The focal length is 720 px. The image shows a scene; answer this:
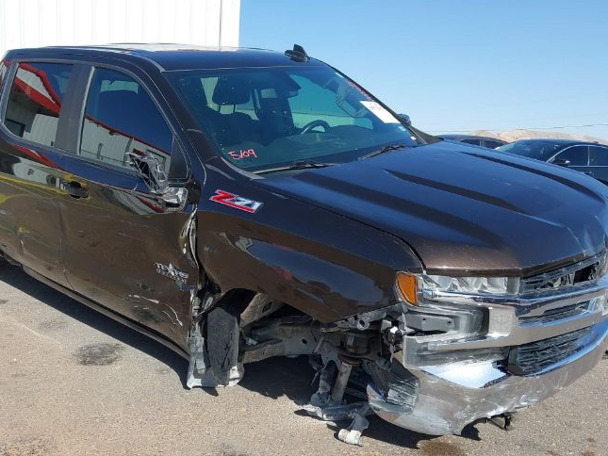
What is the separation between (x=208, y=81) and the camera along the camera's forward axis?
421 centimetres

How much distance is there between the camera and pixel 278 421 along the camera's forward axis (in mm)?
3806

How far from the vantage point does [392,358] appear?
3.07 m

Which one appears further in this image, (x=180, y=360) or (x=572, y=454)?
(x=180, y=360)

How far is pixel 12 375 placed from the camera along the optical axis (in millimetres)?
4260

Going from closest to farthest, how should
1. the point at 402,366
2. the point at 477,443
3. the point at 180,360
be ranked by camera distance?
the point at 402,366 < the point at 477,443 < the point at 180,360

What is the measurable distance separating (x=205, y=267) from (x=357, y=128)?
148 cm

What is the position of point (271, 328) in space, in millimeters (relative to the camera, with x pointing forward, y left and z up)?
(3789, 170, -530)

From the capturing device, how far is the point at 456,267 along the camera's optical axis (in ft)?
9.67

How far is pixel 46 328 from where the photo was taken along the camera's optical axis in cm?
508

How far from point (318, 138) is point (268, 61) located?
865 mm

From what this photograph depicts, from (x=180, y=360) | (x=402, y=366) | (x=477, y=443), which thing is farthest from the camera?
(x=180, y=360)

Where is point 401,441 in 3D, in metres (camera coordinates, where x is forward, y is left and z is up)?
(3.66, -0.49, -1.08)

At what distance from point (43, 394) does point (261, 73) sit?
7.65 feet

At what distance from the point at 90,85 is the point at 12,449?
2193 mm

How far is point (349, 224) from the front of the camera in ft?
10.2

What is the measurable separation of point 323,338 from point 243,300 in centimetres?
46

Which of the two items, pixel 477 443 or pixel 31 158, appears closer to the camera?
pixel 477 443

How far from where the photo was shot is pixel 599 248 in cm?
349

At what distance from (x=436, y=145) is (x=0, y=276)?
4.06 metres

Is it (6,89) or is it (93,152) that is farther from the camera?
(6,89)

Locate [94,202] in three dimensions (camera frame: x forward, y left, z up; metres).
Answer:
(4.12, 1.21, 0.15)

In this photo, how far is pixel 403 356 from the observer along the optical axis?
3018 mm
